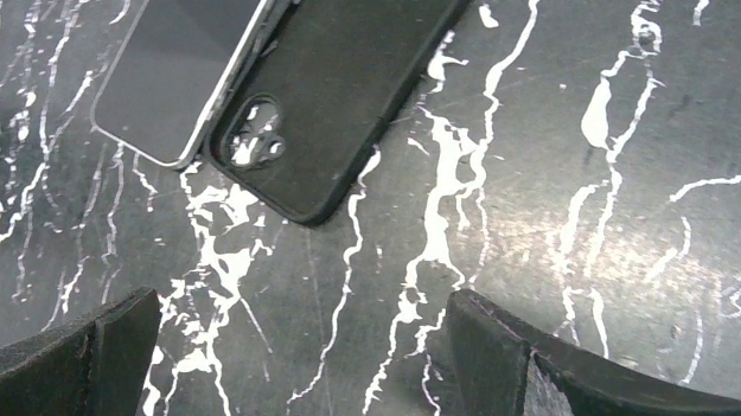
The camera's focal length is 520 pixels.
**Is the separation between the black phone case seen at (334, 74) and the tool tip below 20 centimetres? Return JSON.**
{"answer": true}

